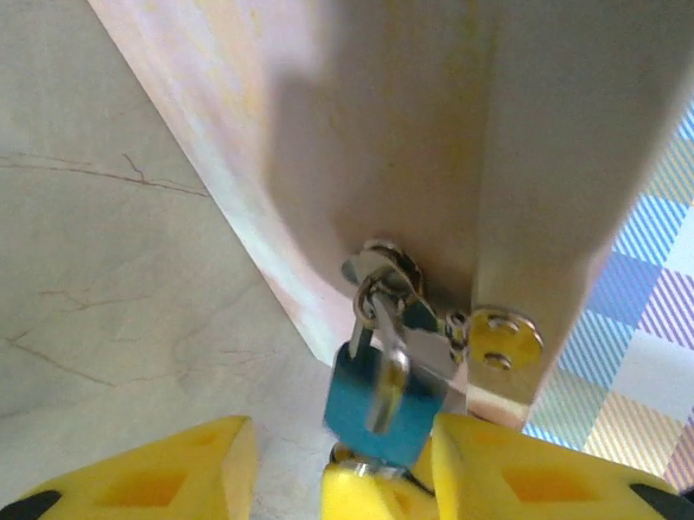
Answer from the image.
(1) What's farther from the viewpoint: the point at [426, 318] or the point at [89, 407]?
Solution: The point at [89, 407].
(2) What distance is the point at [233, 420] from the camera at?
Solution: 8.5 cm.
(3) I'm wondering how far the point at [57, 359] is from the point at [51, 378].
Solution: 0.5 cm.
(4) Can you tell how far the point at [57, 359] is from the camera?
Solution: 9.6 cm.
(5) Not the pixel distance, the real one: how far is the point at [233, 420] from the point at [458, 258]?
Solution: 5.0 cm.
